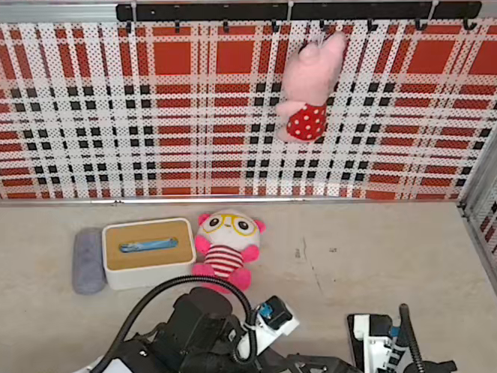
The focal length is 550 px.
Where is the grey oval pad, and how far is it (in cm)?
(89, 277), 107.3 cm
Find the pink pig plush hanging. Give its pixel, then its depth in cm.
(303, 115), 99.4 cm
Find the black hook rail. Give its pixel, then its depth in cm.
(324, 13), 89.0 cm
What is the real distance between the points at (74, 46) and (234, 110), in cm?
33.5
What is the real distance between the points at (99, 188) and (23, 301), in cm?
33.7
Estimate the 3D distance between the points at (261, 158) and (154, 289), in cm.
61.7
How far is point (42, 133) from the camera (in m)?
1.141
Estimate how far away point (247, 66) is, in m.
1.024
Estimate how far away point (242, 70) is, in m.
1.035
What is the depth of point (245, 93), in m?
1.076
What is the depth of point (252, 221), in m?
1.112
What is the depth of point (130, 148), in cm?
118.7
